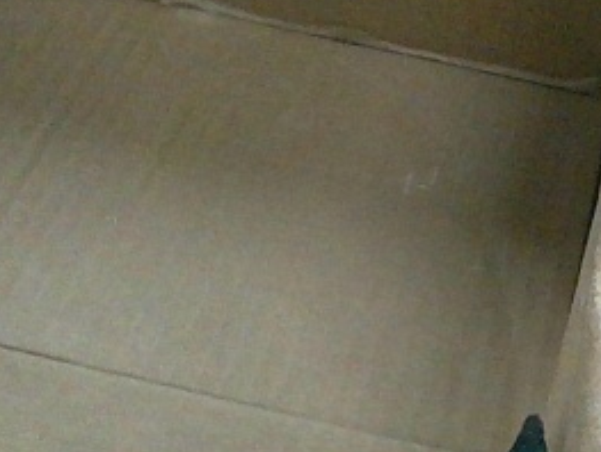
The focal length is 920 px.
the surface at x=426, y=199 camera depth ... 311 millimeters.
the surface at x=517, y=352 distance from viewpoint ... 274 millimeters.
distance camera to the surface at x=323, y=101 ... 337 millimeters.
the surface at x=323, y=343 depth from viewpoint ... 286 millimeters.
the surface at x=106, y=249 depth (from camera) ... 316 millimeters.
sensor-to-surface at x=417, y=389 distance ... 273 millimeters.
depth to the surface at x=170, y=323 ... 298 millimeters.
